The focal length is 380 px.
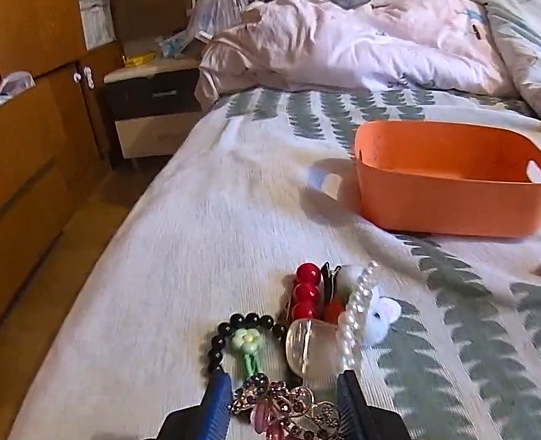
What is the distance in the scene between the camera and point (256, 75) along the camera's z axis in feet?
2.585

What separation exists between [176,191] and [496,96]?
2.440 feet

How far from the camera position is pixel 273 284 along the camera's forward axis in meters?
0.274

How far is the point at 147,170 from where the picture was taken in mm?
1497

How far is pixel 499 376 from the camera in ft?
0.658

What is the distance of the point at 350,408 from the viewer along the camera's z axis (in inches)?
3.60

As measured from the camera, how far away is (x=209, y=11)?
104.3 cm

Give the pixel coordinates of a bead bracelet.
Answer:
(223,330)

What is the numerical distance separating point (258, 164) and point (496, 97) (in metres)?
0.647

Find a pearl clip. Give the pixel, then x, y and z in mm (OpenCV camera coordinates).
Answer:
[357, 315], at (49, 52, 201)

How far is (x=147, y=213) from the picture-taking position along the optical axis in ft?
1.319

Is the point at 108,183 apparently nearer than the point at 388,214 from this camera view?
No

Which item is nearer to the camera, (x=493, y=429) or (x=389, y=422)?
(x=389, y=422)

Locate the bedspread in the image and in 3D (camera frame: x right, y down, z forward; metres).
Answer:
(166, 253), at (-0.092, 0.028, 0.324)

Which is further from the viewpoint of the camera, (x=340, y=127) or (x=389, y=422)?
(x=340, y=127)

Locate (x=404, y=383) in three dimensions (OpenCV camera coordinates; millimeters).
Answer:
(83, 98, 205)

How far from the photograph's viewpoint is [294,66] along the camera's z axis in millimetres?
722

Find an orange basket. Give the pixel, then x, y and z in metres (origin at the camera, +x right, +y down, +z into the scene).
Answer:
(451, 188), at (0.148, -0.031, 0.285)

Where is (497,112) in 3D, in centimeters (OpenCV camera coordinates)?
(40.9, -21.5, 58.4)

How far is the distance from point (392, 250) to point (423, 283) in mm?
39

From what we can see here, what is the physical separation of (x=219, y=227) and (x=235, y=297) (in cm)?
9.7
